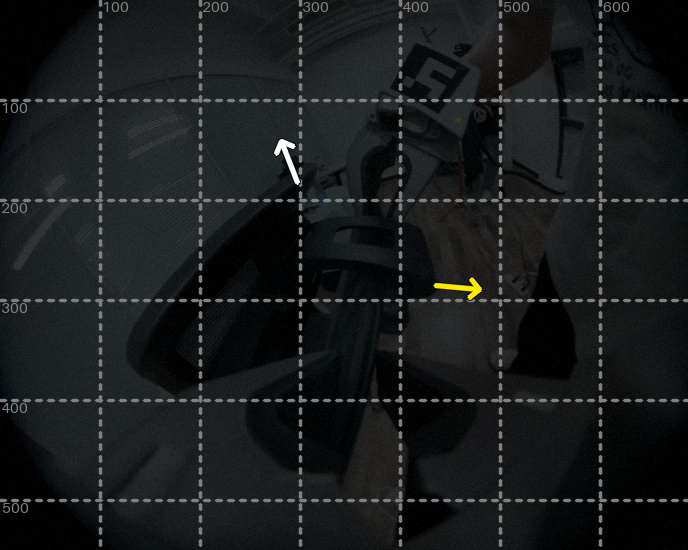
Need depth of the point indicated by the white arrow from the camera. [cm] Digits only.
172
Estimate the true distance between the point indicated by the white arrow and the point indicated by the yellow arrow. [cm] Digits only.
279
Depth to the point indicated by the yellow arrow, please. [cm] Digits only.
106
